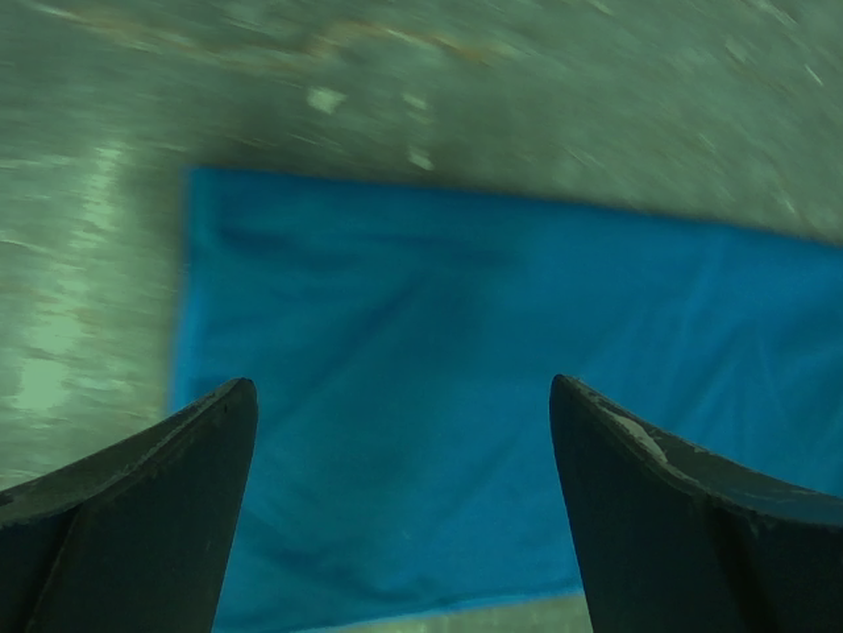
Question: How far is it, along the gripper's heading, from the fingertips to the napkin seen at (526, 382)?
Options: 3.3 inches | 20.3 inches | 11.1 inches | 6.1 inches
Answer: 3.3 inches

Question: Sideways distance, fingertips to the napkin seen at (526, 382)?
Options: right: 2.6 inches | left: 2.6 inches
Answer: right: 2.6 inches

